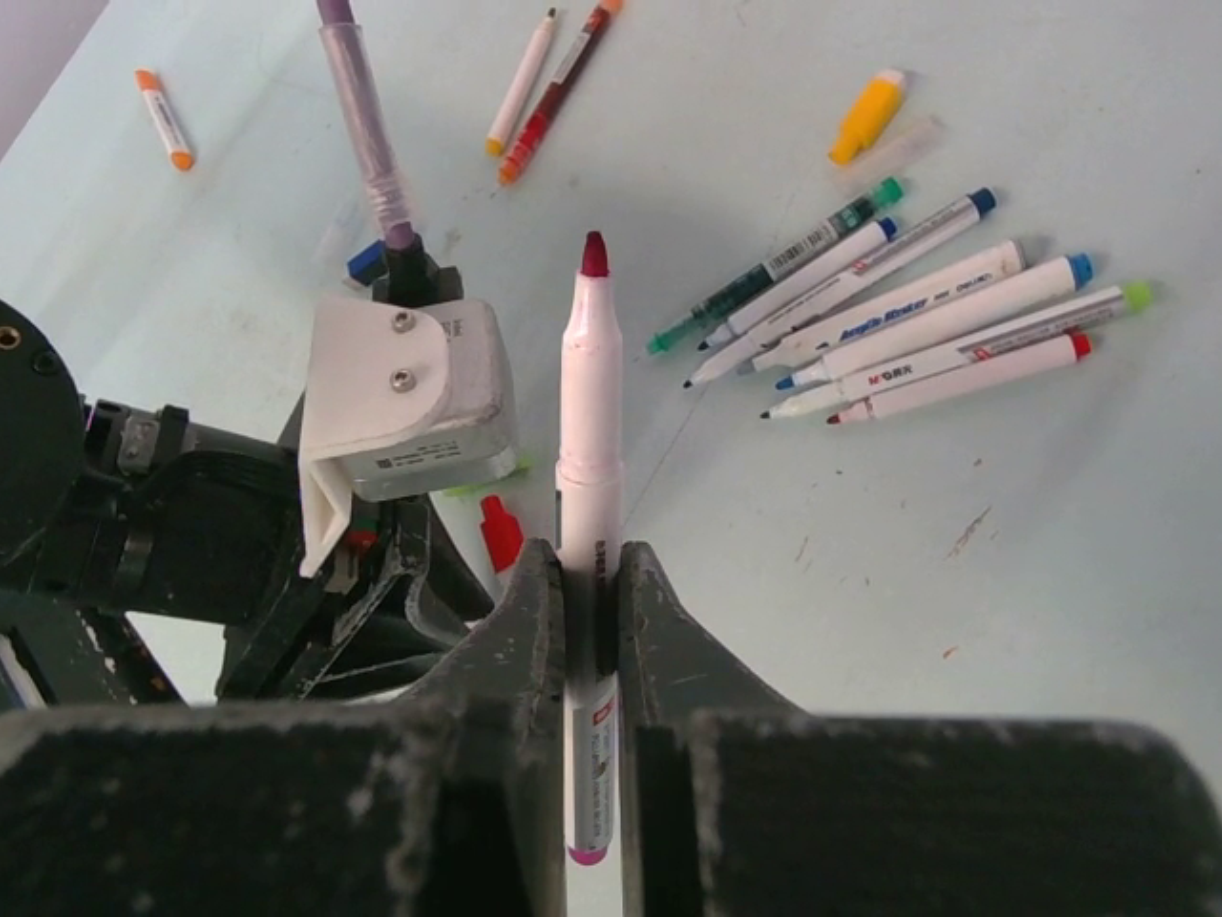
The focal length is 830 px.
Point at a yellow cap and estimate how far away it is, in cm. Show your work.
Pixel: (863, 115)
Opposite edges: (837, 164), (900, 70)
Apparent span = sqrt((900 - 837)**2 + (164 - 70)**2) = 113 px
Real span ~ 4.3 cm
Distance from the camera = focal length * real span / apparent span = 830 * 4.3 / 113 = 31.6 cm
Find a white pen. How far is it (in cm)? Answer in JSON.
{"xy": [590, 421], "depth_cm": 11.4}
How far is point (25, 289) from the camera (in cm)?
59.7
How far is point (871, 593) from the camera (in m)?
0.283
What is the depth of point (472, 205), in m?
0.421
